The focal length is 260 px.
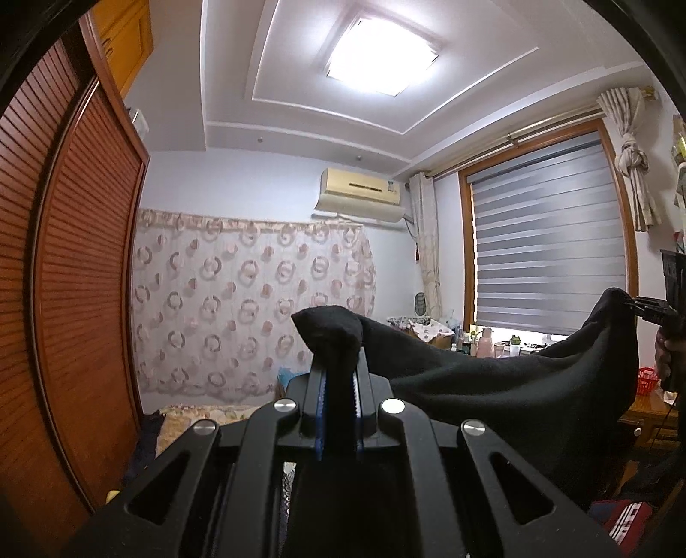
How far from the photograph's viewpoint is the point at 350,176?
7.575 feet

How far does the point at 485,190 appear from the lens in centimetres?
199.2

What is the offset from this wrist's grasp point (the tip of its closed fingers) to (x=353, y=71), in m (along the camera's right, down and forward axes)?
(0.072, -1.289, 1.041)

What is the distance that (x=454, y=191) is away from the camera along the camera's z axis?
2248 millimetres

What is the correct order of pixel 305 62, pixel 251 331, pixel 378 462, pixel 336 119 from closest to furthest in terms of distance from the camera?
pixel 378 462 → pixel 305 62 → pixel 336 119 → pixel 251 331

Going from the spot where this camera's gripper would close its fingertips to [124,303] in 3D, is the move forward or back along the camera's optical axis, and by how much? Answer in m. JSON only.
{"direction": "forward", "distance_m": 0.800}

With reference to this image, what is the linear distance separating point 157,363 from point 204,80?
2168 millimetres

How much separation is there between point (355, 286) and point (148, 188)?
213.7 centimetres

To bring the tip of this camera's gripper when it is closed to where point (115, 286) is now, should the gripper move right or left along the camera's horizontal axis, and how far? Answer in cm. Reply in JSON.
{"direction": "left", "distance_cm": 98.3}

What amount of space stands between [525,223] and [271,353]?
235.0cm

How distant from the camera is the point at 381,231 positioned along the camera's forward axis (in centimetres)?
262.3

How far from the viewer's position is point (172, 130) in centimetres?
153.0

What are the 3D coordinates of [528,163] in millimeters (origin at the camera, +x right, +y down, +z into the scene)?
(1501, -975, 1540)

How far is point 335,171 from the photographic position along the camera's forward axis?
7.418 ft

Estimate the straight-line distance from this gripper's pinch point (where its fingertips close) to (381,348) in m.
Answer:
0.039

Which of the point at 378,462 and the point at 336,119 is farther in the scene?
the point at 336,119

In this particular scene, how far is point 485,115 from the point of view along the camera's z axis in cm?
150.1

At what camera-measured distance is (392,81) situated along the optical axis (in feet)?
4.079

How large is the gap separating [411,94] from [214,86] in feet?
4.470

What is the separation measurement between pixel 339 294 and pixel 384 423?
7.671 feet

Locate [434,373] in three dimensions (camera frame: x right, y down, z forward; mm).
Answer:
(62, 58, 161)

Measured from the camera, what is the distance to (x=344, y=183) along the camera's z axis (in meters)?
2.283

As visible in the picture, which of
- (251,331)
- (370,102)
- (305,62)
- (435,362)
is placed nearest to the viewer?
(435,362)

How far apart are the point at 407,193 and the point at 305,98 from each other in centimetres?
154.2

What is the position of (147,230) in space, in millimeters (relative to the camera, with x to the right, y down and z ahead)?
(-1599, -454, 1724)

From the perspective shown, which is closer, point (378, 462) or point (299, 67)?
point (378, 462)
